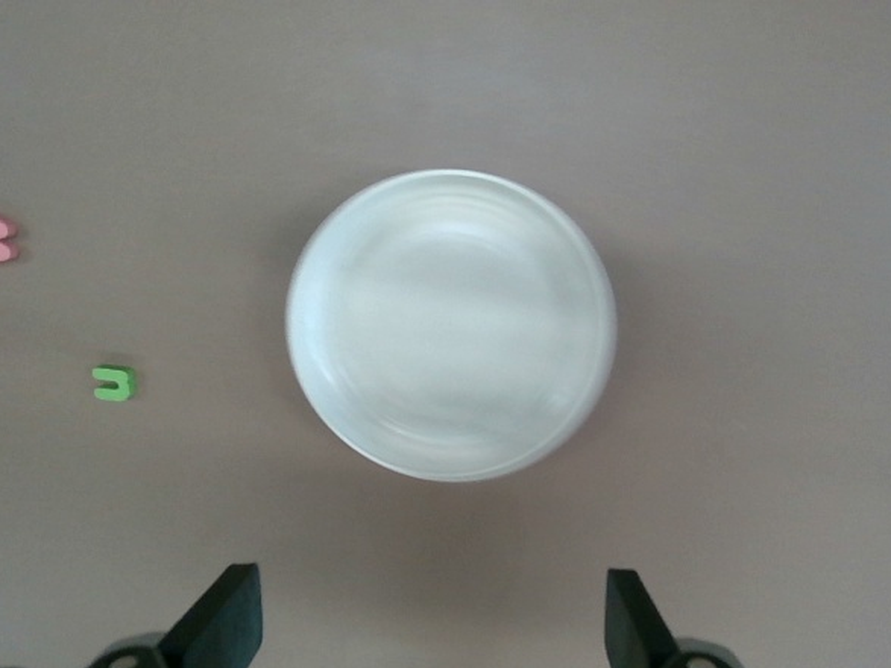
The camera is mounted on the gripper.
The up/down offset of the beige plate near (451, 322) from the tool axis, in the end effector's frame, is 6.3 centimeters up.
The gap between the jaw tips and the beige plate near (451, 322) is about 23.5 centimeters.
